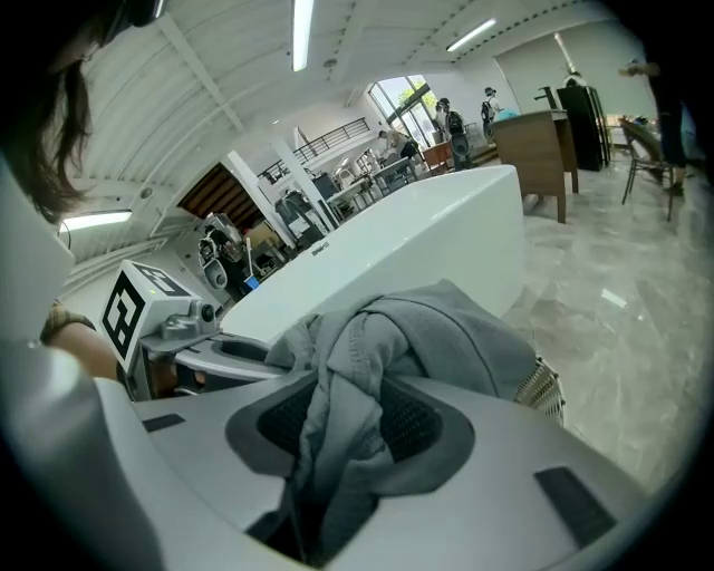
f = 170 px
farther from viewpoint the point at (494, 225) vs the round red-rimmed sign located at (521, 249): not found
depth to the point at (266, 191): 3.341 metres
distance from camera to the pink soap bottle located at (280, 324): pink soap bottle not visible
tub pixel: (414, 241)
